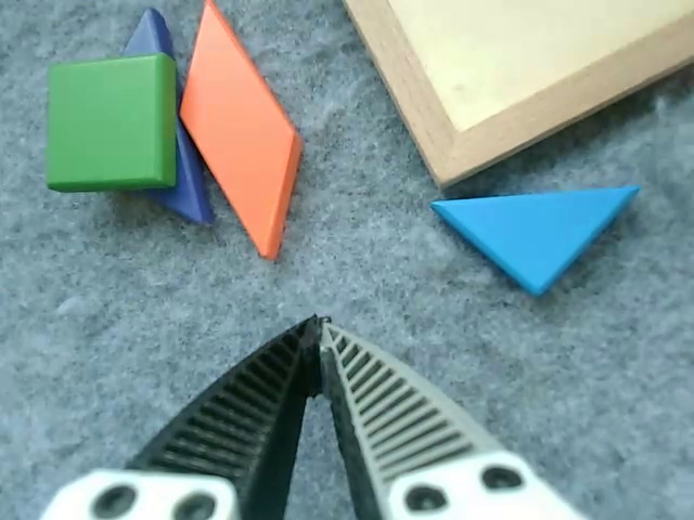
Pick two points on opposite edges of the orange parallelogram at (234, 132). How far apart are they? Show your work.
Real size ≈ 2.5 cm
Endpoints: (200, 153), (280, 105)
Size in pixels = √((280 - 200)² + (153 - 105)²) = 93 px
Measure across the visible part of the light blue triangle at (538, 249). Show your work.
Real size ≈ 2.3 cm
Endpoints: (534, 192), (542, 293)
Size in pixels = √((542 - 534)² + (293 - 192)²) = 101 px
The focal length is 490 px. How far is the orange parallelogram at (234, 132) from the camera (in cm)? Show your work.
Distance from the camera = focal length · real size / size in pixels = 490 · 2.5 / 93 = 13.2 cm
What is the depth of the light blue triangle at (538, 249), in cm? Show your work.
Distance from the camera = focal length · real size / size in pixels = 490 · 2.3 / 101 = 11.2 cm
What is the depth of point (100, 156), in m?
0.128
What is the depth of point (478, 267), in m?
0.123
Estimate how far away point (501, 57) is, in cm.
12.2
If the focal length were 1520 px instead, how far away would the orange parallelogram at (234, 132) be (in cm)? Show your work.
Distance from the camera = focal length · real size / size in pixels = 1520 · 2.5 / 93 = 40.9 cm
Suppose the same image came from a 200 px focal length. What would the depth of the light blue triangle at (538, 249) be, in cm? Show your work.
Distance from the camera = focal length · real size / size in pixels = 200 · 2.3 / 101 = 4.6 cm
